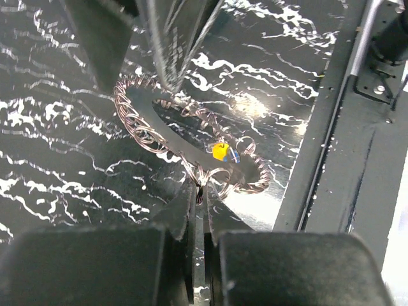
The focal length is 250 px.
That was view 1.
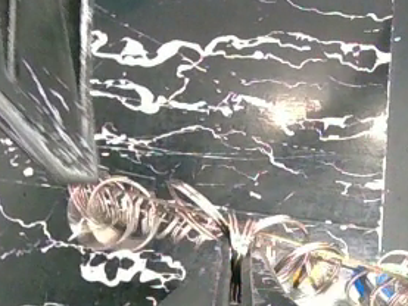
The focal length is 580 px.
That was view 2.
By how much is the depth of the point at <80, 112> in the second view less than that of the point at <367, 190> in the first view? 19.9 centimetres
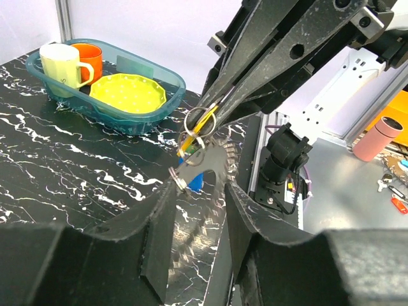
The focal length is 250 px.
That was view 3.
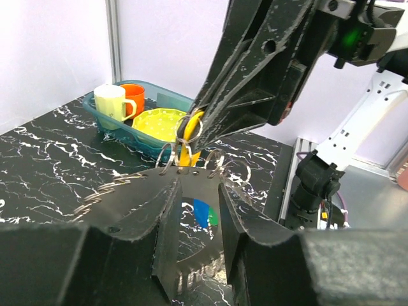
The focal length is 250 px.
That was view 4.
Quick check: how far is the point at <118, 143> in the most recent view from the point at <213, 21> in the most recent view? 46.5 centimetres
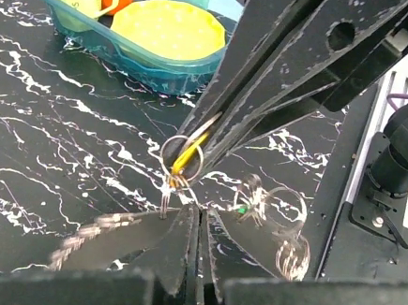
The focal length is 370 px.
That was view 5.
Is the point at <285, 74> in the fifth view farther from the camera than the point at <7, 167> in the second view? no
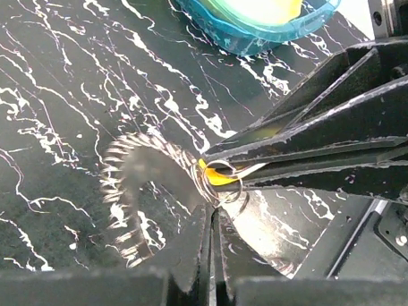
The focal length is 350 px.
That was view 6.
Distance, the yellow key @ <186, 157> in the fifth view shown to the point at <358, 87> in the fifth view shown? 8.3 centimetres
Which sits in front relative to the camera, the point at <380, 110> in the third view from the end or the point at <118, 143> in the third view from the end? the point at <380, 110> in the third view from the end
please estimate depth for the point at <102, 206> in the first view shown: 35.8 centimetres
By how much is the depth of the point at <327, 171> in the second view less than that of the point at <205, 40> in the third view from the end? 38.3 centimetres
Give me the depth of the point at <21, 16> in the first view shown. 42.6 centimetres
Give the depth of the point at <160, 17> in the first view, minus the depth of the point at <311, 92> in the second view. -30.0 centimetres
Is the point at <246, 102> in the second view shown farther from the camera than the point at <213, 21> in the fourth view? no
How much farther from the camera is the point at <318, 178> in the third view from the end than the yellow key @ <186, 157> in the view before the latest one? 36.8 centimetres
